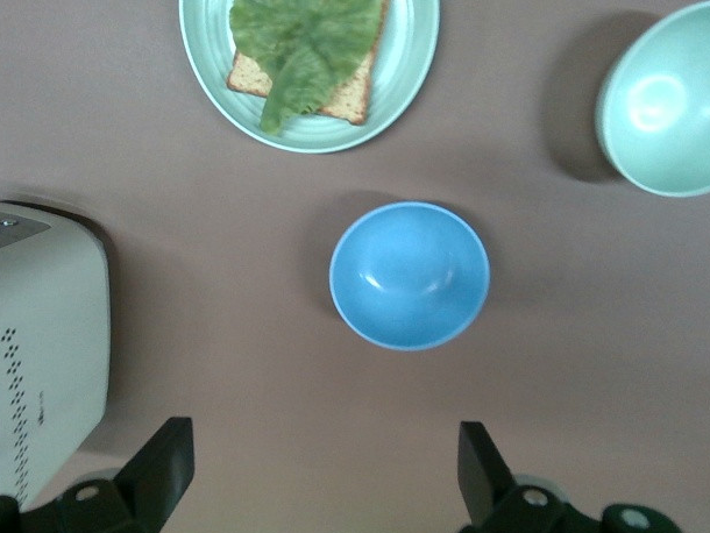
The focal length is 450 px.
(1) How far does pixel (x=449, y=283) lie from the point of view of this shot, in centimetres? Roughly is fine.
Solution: 42 centimetres.
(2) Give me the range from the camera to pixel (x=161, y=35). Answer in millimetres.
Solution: 377 millimetres.
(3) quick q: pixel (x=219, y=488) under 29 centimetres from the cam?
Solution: No.
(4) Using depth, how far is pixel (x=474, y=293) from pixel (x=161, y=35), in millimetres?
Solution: 344 millimetres.
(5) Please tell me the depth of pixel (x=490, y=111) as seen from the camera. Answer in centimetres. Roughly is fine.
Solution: 39 centimetres.
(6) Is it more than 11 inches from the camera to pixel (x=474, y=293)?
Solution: Yes.
